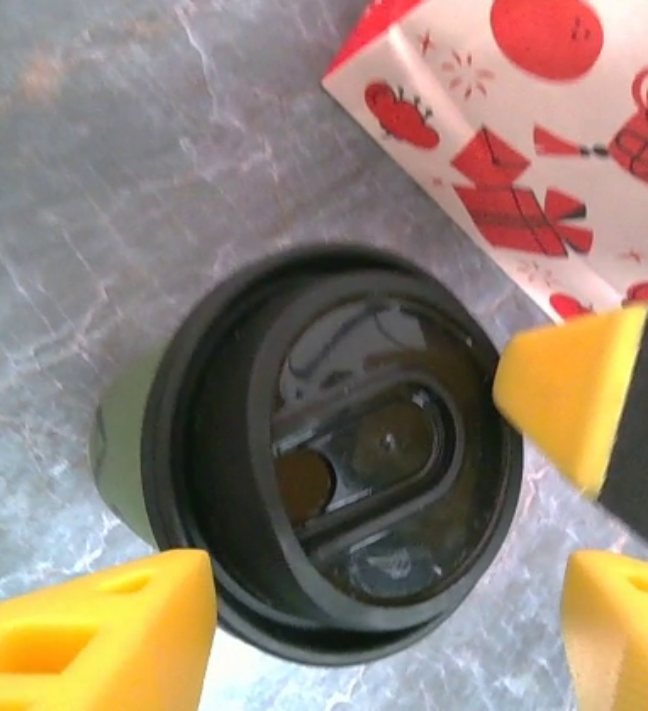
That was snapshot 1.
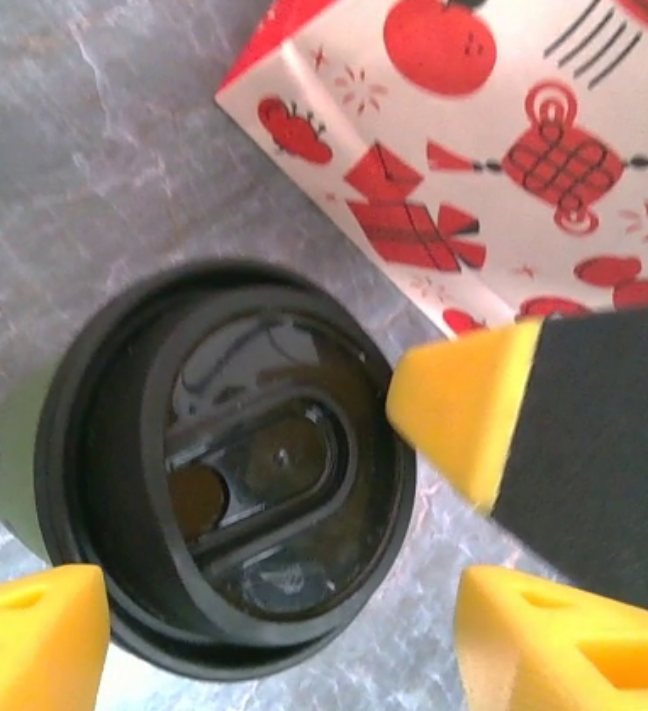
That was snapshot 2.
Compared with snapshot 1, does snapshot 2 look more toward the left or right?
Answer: right
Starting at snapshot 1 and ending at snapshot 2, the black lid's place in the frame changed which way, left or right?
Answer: left
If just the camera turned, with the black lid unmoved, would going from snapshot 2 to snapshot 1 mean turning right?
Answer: no
